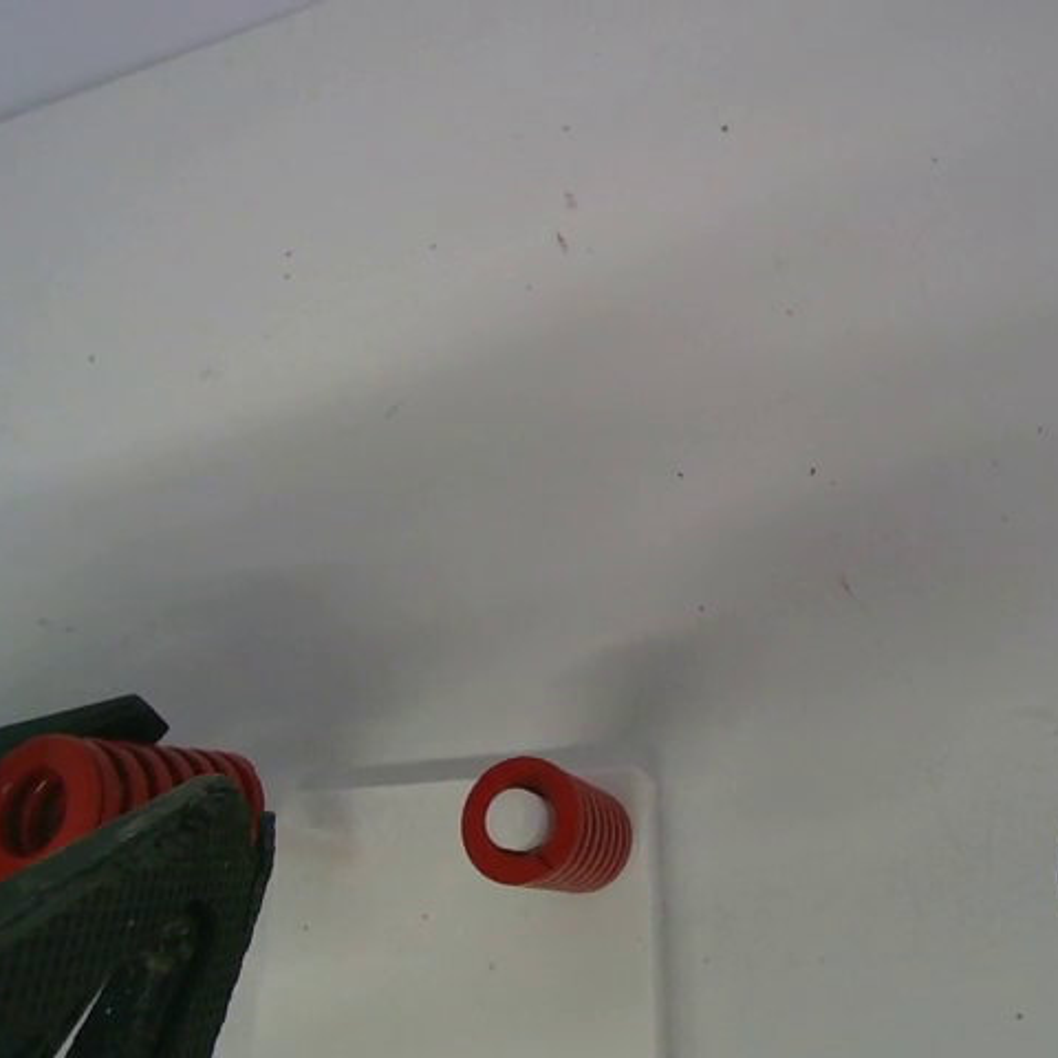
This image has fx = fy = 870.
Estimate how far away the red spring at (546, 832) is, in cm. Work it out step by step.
Actual size ≈ 2.8 cm
Edge pixels: (540, 886), (554, 766)
Size in the image = √((554 − 540)² + (886 − 766)²) = 121 px
Depth = focal length × actual size ÷ size in the image = 870 × 2.8 ÷ 121 = 20.1 cm
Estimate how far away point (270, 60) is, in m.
0.48
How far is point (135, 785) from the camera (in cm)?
17.0
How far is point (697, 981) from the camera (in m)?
0.24
